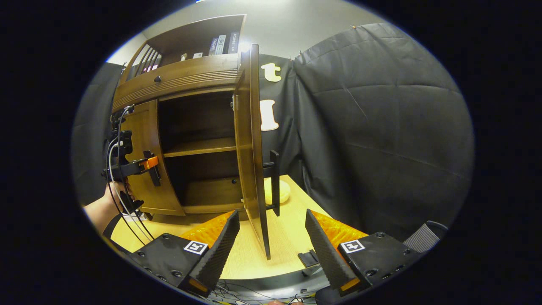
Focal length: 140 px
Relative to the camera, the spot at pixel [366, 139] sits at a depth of 27.0in.
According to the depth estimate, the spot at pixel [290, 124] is 49.9in from the camera.
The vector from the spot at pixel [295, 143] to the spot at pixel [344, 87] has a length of 30.7in.
